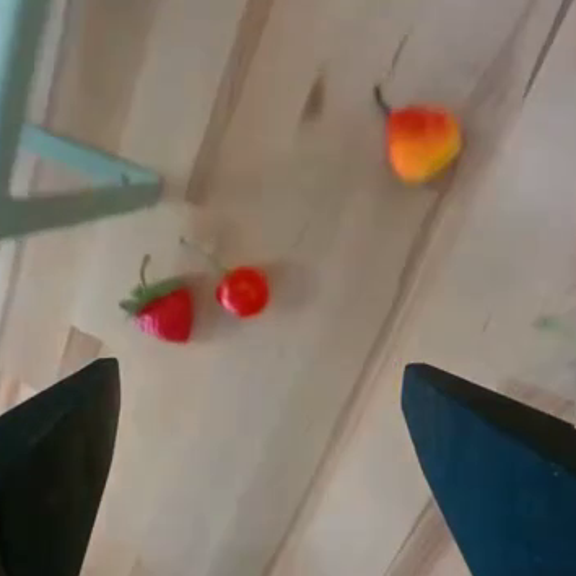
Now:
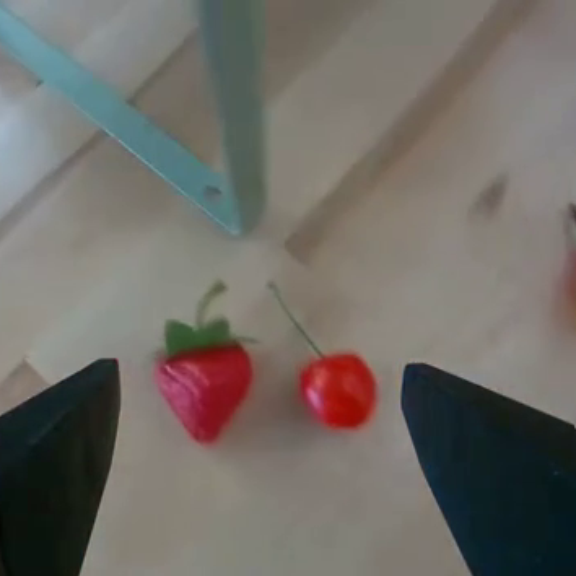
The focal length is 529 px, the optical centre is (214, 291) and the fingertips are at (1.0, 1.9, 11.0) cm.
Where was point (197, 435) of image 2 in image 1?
[175, 341]
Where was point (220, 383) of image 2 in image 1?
[168, 319]
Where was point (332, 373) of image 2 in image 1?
[232, 285]
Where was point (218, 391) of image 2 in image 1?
[173, 320]
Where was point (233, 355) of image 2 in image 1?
[169, 301]
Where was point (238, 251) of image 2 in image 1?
[158, 215]
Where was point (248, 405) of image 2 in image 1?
[200, 313]
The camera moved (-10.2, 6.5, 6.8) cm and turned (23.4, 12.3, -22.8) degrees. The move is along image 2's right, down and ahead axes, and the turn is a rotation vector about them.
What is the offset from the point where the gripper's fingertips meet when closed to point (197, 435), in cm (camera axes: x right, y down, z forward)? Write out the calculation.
Same point in image 1: (175, 341)
Lens distortion: small
Corrected for the turn = (175, 341) rotated by (-23.4, -12.3, 22.8) degrees = (-22, 535)
Shift in x = -22 - 197 = -219 px
Pixels from centre = -22 - 214 = -236 px
Depth = (focal length * move right - pixels from centre * move ahead) / shift = (529 * (-10.2) - (-236) * 6.8) / (-219) = (-5395.8 - (-1604.8)) / (-219) = -3791 / (-219) = 17.3 cm
Right of the camera = (x - centre x) * depth / focal length = (197 - 214) * 17.3 / 529 = -0.6 cm
Down from the camera = (y - centre y) * depth / focal length = (435 - 291) * 17.3 / 529 = 4.7 cm
From the fingertips = (right, down, depth) - fingertips = (-0.6, 4.7, 17.3) - (1.0, 1.9, 11.0) = (-1.6, 2.8, 6.3) cm
Is that point where the fingertips would close? no
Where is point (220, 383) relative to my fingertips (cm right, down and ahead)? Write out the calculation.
Same point in image 1: (168, 319)
Lens distortion: small
Corrected for the turn = (168, 319) rotated by (-23.4, -12.3, 22.8) degrees = (-16, 506)
Shift in x = -16 - 220 = -236 px
Pixels from centre = -16 - 214 = -230 px
Depth = (focal length * move right - pixels from centre * move ahead) / shift = (529 * (-10.2) - (-230) * 6.8) / (-236) = (-5395.8 - (-1564)) / (-236) = -3831.8 / (-236) = 16.2 cm
Right of the camera = (x - centre x) * depth / focal length = (220 - 214) * 16.2 / 529 = 0.2 cm
Down from the camera = (y - centre y) * depth / focal length = (383 - 291) * 16.2 / 529 = 2.8 cm
From the fingertips = (right, down, depth) - fingertips = (0.2, 2.8, 16.2) - (1.0, 1.9, 11.0) = (-0.8, 0.9, 5.2) cm
Is that point where the fingertips would close? no
